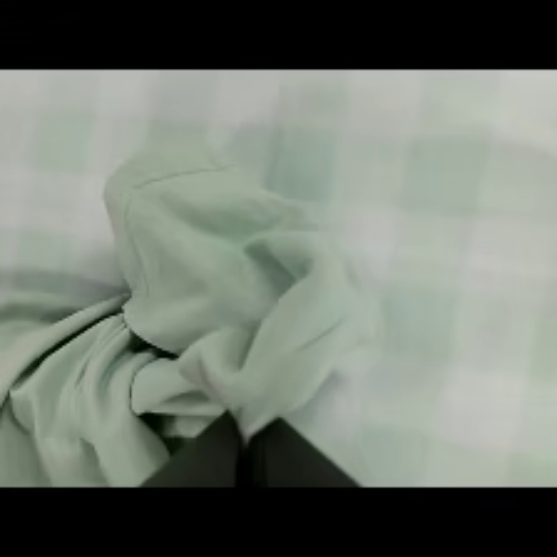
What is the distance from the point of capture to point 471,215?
0.972 ft

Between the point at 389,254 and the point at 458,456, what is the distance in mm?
111

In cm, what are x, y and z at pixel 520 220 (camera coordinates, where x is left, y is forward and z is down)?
(-14.1, 29.0, -4.5)

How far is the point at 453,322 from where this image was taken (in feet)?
0.971

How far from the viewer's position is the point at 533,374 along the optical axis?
28.5 centimetres

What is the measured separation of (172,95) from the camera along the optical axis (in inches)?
13.62

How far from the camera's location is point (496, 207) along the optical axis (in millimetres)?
293

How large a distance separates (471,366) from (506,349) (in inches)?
0.74

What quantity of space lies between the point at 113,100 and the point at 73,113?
2.9 cm

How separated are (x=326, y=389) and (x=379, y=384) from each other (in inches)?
1.09

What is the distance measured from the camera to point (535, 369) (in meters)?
0.285

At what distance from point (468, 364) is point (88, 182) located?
0.249 m

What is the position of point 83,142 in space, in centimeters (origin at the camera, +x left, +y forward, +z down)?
(10.1, 36.2, -10.6)

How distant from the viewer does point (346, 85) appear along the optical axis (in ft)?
1.041

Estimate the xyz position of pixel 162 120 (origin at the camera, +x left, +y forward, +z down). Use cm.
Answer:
(4.8, 34.7, -11.5)

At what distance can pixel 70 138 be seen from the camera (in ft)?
1.197

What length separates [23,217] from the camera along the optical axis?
0.372 meters

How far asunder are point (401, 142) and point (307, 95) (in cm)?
6.0
